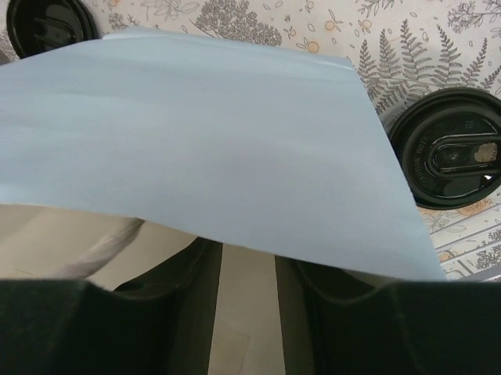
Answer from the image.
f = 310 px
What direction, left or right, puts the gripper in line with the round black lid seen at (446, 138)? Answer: right
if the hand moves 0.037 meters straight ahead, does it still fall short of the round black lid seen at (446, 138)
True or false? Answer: True.
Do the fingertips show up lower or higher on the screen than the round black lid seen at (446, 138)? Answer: Lower.
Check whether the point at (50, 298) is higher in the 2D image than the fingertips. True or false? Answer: False.
